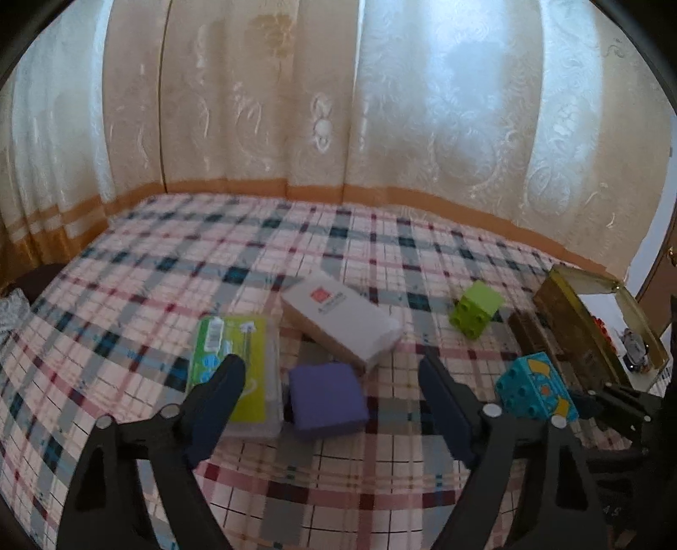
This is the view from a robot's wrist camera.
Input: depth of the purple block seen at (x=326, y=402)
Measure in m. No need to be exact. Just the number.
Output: 0.13
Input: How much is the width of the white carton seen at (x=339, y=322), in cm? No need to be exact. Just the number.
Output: 4
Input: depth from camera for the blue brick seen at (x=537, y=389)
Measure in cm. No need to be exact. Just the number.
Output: 12
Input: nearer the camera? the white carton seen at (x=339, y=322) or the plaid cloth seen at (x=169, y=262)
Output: white carton
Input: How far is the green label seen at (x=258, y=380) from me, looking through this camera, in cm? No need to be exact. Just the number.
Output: 13
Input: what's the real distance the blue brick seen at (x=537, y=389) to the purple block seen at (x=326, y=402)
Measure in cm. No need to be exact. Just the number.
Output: 14
